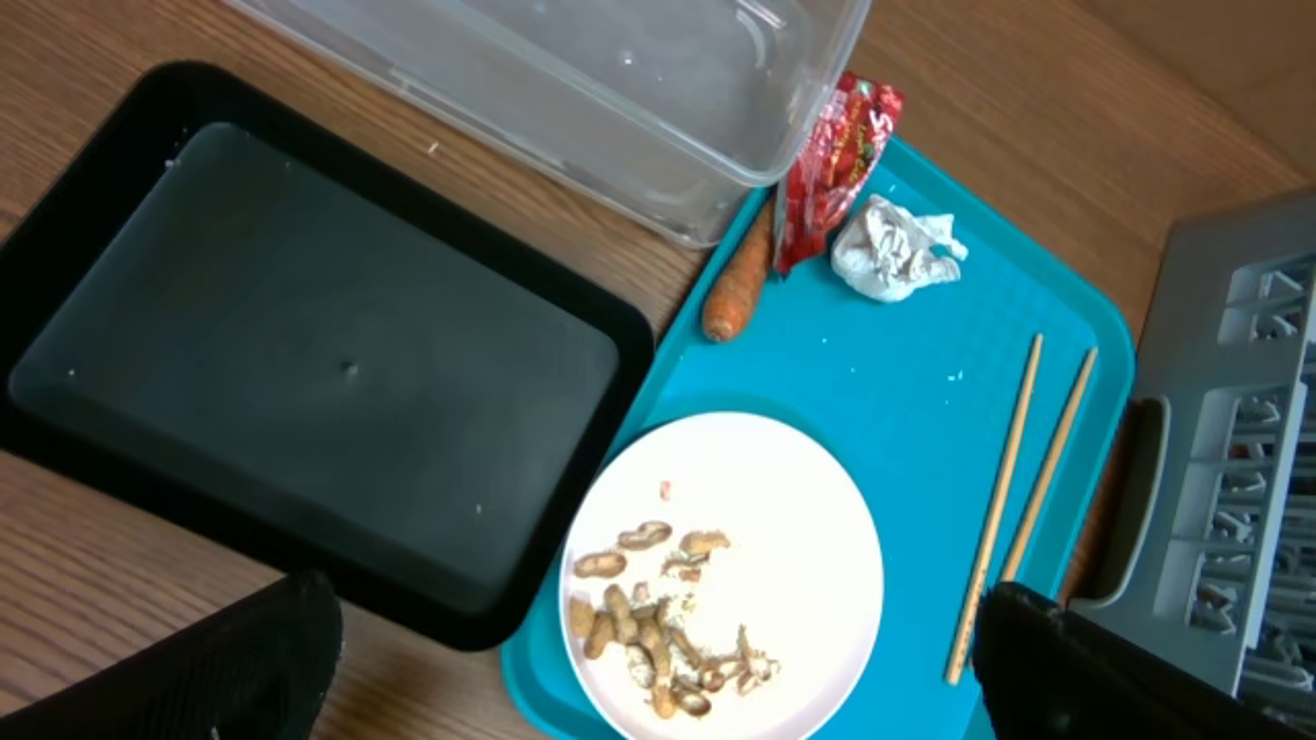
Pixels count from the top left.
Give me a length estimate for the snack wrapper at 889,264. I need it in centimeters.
7.7
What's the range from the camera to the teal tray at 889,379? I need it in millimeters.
427
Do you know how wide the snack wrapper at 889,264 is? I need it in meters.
0.054
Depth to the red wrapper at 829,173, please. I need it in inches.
16.0
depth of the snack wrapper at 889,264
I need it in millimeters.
387
